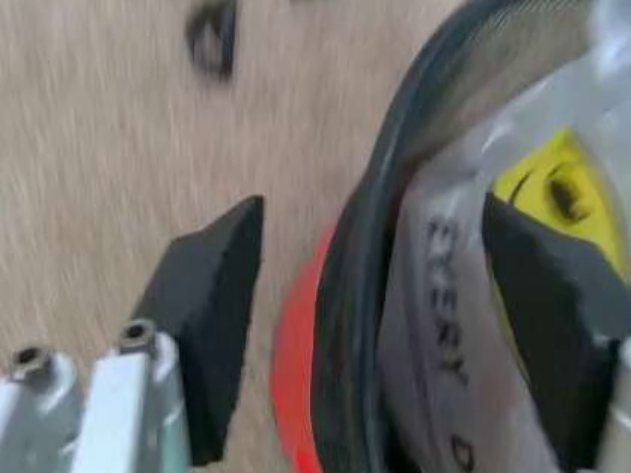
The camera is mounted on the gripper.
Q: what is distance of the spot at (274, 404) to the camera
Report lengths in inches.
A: about 14.9 inches
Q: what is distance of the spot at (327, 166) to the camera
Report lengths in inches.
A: about 17.3 inches
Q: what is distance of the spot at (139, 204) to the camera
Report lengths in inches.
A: about 15.2 inches
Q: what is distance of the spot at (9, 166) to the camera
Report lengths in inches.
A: about 14.4 inches
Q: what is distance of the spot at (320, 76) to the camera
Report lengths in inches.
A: about 17.8 inches
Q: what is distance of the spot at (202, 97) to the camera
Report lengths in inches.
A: about 16.4 inches
